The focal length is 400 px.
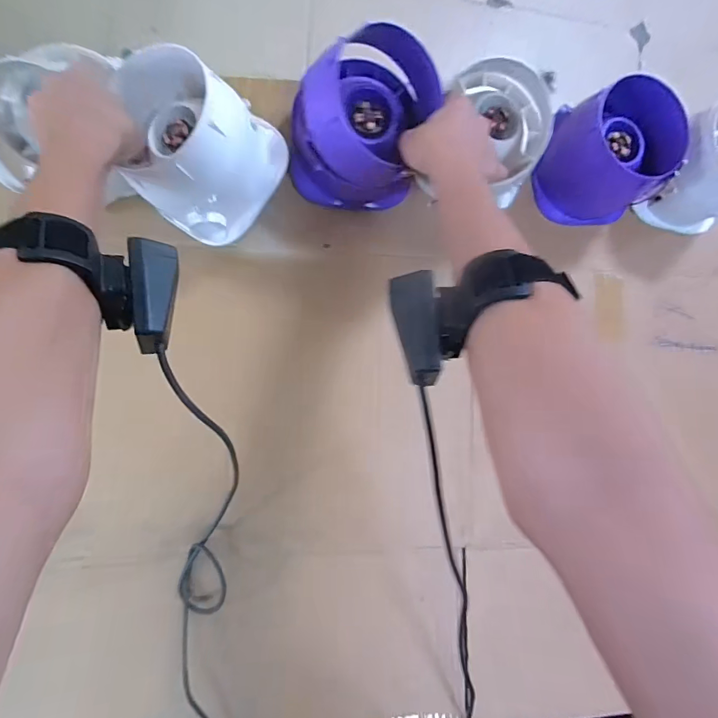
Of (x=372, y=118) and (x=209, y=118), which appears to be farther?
(x=372, y=118)

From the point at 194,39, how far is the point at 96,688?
5.062ft

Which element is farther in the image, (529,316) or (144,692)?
(144,692)

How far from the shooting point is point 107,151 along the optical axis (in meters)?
0.283

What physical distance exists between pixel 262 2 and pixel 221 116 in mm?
1185

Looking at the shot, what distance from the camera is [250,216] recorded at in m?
0.401

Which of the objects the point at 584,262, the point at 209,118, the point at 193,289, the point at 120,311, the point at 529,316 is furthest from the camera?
the point at 584,262

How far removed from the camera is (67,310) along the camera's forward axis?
0.204 meters

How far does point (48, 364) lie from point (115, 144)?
19.4 cm

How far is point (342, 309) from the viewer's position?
0.490 metres

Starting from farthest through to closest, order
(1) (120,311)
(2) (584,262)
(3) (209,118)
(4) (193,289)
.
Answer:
(2) (584,262) > (4) (193,289) > (3) (209,118) > (1) (120,311)

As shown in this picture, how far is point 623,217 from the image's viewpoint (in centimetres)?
52.2

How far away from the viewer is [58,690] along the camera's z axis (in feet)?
1.251

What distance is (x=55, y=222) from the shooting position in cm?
22.0

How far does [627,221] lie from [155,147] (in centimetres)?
55.4

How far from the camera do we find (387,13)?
1106 mm

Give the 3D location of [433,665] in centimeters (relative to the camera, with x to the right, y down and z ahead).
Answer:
(8.3, 34.0, 45.0)

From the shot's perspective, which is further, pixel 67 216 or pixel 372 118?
pixel 372 118

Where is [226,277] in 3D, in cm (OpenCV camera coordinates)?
(-14.7, -9.1, 44.9)

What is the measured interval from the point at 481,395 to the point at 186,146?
0.294 m

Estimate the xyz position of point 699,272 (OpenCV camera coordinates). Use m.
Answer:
(0.464, -0.118, 0.552)

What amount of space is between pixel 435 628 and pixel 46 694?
1.267ft

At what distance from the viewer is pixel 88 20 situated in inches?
47.04
